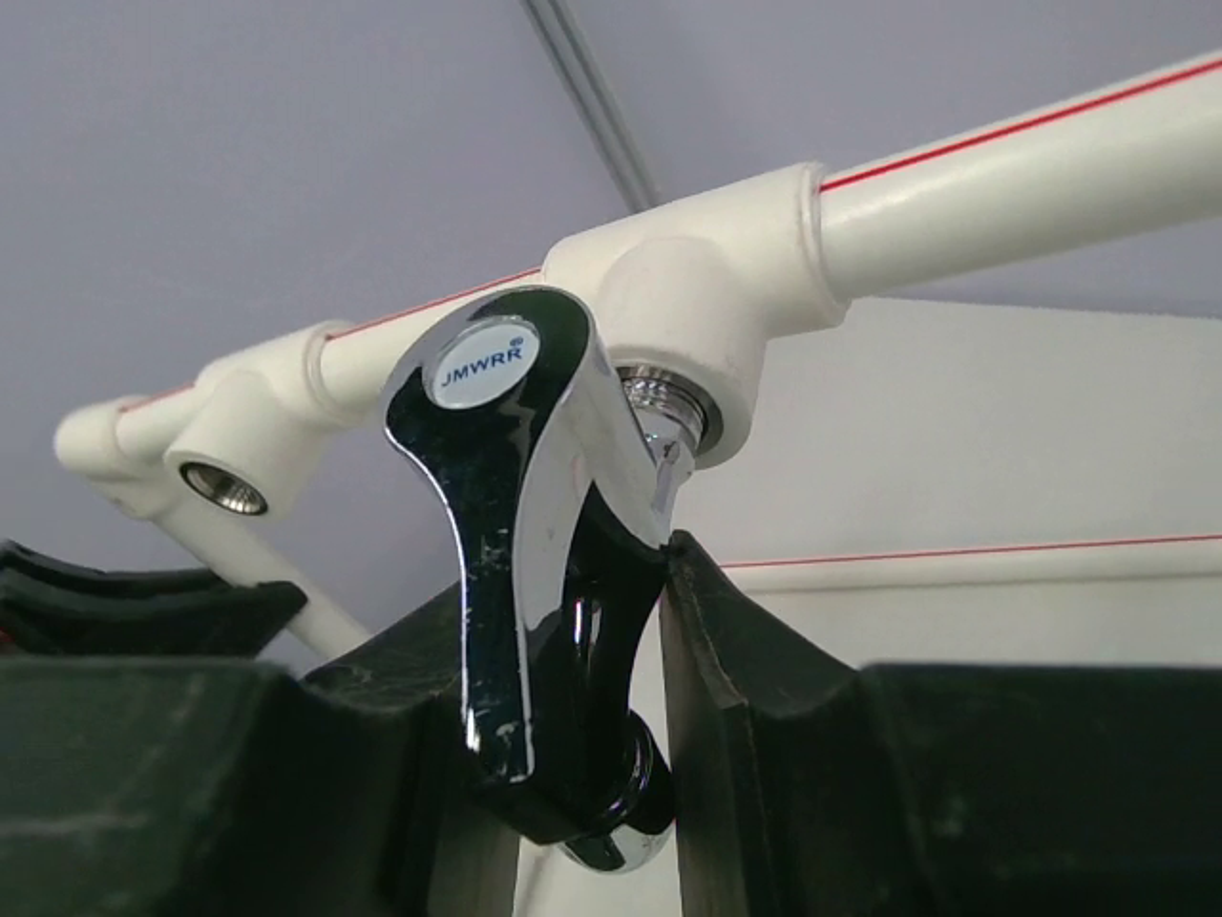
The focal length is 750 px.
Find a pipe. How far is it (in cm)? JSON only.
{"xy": [1121, 161], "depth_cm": 11.9}
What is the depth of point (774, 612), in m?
0.555
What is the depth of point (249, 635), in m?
0.348
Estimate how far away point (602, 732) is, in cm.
10.7
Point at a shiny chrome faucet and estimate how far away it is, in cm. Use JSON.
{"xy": [558, 459], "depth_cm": 10.0}
